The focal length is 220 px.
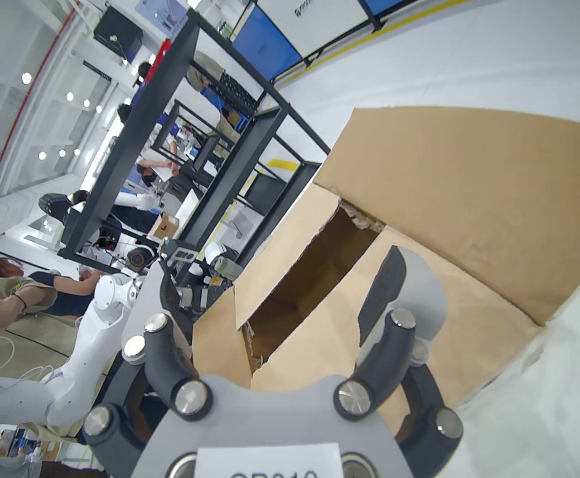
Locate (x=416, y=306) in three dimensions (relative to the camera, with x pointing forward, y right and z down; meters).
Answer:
(0.074, 0.044, 0.024)

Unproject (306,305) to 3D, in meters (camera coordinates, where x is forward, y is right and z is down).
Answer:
(0.437, 0.041, 0.139)

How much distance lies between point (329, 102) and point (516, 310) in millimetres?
2141

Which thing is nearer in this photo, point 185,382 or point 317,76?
point 185,382

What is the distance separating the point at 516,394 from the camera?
0.197 metres

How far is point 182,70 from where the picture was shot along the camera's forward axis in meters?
0.717

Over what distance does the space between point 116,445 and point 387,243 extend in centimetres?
20.6

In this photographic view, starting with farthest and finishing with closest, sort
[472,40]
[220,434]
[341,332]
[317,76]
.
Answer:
[317,76], [472,40], [341,332], [220,434]

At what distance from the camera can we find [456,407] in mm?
121

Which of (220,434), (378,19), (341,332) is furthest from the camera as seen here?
(378,19)

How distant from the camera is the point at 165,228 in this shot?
1.414 metres

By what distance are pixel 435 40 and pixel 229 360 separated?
199.0cm

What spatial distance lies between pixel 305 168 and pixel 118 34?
9.940ft

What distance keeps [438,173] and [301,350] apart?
20.6 centimetres

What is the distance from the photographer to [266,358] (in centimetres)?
28.6

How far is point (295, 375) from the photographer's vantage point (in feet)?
0.692

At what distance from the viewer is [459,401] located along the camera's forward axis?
0.120m

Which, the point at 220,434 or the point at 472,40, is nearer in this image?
the point at 220,434

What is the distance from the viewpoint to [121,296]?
44.2 cm

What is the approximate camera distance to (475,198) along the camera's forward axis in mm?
153

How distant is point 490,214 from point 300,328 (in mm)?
190

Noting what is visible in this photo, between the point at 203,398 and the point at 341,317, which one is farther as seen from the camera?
the point at 341,317

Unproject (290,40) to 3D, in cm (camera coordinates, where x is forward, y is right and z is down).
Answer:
(238.2, 5.3, -222.5)
